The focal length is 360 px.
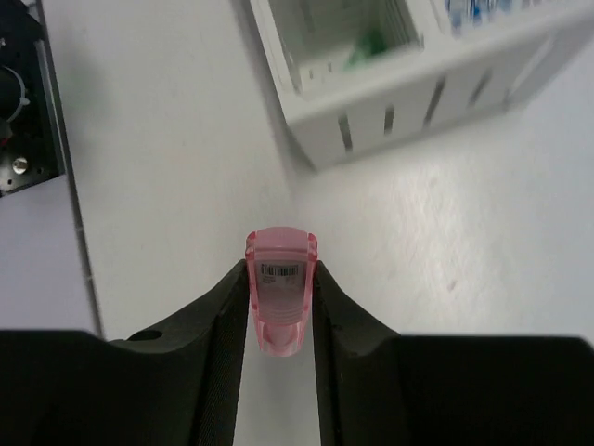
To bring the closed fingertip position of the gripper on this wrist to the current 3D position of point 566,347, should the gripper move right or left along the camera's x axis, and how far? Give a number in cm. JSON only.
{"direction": "right", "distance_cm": 3.1}

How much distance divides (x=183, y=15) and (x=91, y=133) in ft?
0.53

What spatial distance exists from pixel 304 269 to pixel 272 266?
0.01m

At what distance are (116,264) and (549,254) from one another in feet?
1.32

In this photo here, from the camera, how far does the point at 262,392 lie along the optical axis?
13.13 inches

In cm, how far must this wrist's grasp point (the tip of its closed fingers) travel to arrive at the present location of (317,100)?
10.9

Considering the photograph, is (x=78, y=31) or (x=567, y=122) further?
(x=78, y=31)

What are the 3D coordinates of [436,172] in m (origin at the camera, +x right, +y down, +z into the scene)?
(0.122, -0.049, 0.318)

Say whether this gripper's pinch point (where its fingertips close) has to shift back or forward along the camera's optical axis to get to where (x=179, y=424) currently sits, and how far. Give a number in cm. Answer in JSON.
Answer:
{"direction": "back", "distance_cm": 8.7}

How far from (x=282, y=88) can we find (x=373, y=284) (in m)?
0.19

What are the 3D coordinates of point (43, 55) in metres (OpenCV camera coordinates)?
(-0.288, -0.196, 0.407)

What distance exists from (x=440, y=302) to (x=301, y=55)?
24.0cm

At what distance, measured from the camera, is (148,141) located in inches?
14.85

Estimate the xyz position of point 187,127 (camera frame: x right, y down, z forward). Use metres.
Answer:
(-0.112, -0.103, 0.370)

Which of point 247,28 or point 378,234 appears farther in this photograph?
point 247,28

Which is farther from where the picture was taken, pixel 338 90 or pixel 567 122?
pixel 567 122

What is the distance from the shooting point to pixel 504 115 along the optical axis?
12.23 inches

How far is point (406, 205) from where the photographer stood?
0.32 metres

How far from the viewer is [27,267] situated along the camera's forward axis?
1.291ft

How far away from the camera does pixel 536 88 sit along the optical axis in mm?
271

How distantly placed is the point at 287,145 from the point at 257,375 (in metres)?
0.22

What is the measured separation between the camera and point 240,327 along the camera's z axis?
112 mm

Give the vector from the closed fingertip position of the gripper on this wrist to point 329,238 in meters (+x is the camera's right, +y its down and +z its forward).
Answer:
(0.035, -0.008, 0.183)

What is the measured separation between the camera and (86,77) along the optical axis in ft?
1.31

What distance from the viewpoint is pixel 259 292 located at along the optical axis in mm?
141

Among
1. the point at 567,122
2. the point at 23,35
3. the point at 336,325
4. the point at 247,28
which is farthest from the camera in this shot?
the point at 23,35

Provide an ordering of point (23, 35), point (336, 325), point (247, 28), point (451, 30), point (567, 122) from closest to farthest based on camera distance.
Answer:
point (336, 325) < point (451, 30) < point (567, 122) < point (247, 28) < point (23, 35)
